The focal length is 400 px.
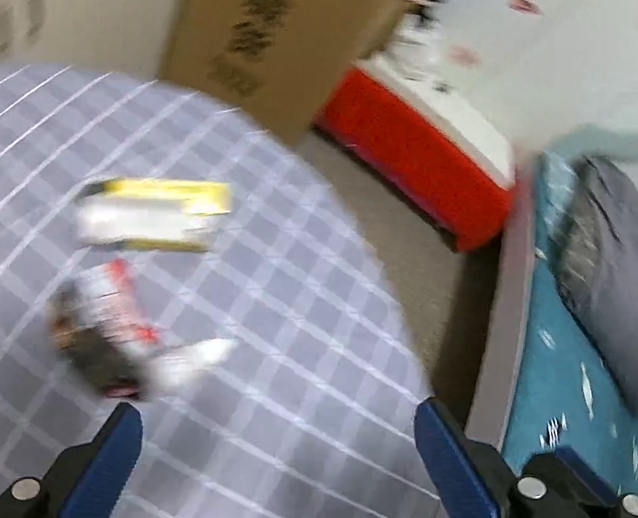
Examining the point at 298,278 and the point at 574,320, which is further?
the point at 574,320

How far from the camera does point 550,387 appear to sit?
885 millimetres

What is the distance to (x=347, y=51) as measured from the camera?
2.692ft

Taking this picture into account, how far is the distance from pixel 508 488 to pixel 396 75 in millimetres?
1332

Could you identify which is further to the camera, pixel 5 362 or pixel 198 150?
pixel 198 150

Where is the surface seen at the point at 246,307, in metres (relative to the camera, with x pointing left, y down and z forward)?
(0.050, 0.034, 0.276)

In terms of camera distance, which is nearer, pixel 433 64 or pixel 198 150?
pixel 198 150

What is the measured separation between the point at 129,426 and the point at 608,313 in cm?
129.5

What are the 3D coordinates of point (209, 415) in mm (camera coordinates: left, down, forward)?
(67, 97, 231)

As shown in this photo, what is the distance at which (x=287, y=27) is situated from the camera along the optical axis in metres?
0.818

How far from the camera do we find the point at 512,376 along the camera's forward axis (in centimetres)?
87.5

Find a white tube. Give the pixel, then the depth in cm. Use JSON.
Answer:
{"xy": [195, 362], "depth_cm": 19.4}

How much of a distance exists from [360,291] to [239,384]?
0.430 ft

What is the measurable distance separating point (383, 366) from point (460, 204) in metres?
1.204

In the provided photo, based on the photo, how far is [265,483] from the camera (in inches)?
8.94

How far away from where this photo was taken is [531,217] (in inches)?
49.59

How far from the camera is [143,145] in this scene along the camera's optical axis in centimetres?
29.4

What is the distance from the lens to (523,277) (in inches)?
43.32
